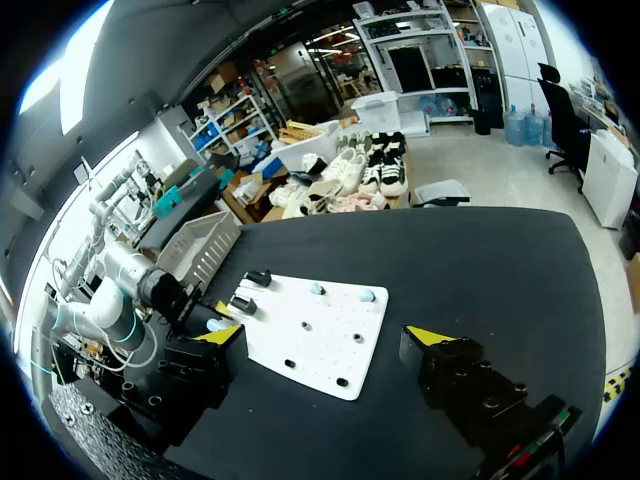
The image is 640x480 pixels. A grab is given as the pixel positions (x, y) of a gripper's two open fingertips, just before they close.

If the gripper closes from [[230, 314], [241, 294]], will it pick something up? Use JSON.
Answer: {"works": false, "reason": "blocked"}

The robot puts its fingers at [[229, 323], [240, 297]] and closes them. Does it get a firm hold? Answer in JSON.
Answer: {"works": false, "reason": "blocked"}

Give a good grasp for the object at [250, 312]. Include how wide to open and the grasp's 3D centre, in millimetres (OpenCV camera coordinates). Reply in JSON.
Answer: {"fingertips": [[241, 319], [252, 297]], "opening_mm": 47, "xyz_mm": [-140, 104, 355]}

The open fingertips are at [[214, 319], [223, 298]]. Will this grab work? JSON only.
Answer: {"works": true}

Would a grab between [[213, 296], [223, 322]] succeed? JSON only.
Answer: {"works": true}

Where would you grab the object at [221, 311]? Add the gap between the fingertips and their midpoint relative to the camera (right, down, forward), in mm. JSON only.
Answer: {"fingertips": [[213, 319], [224, 298]], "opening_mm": 47, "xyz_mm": [-200, 109, 354]}

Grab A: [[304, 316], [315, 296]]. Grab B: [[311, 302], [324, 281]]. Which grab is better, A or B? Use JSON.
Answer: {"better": "B", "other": "finger_hits_object"}

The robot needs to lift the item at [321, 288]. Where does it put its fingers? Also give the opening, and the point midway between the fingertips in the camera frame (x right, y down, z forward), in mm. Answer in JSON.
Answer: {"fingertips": [[314, 301], [324, 282]], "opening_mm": 36, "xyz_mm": [-8, 63, 321]}

